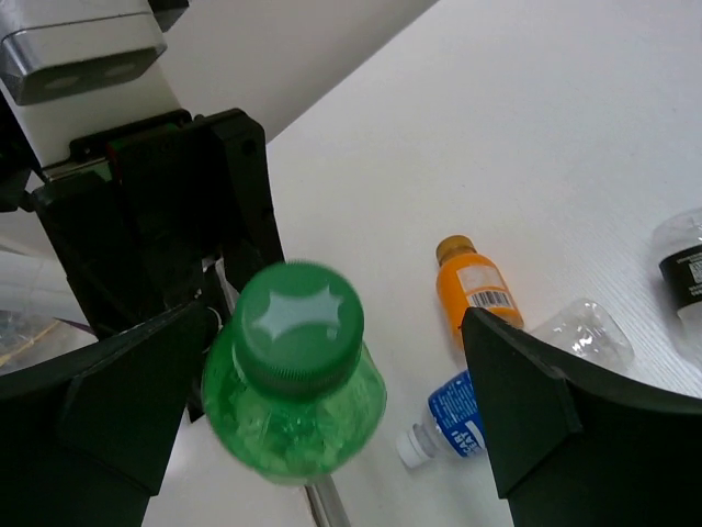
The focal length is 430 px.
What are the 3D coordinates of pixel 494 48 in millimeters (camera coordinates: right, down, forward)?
(194, -300, 578)

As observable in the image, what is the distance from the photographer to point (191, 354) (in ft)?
0.457

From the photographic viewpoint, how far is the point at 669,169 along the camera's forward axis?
41.2 centimetres

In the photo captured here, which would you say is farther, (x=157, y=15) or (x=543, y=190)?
(x=543, y=190)

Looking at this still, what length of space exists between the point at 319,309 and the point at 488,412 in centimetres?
6.3

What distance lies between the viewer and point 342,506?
1.415 feet

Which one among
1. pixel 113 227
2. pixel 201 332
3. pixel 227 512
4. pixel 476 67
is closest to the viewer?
pixel 201 332

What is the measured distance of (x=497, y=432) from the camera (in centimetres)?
11.7

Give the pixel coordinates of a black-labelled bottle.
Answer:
(686,275)

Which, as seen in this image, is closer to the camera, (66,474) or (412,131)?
(66,474)

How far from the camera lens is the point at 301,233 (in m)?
0.609

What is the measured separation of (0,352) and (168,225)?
67.0cm

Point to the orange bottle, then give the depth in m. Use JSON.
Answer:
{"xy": [476, 288], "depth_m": 0.385}

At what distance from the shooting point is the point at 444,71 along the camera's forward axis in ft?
1.981

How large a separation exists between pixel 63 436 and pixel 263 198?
0.146 meters

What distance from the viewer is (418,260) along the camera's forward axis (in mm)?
504

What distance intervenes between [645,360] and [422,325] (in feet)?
0.668

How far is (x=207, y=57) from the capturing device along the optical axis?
2.273 ft

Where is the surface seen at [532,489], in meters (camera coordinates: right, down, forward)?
(0.040, 0.049, 0.095)
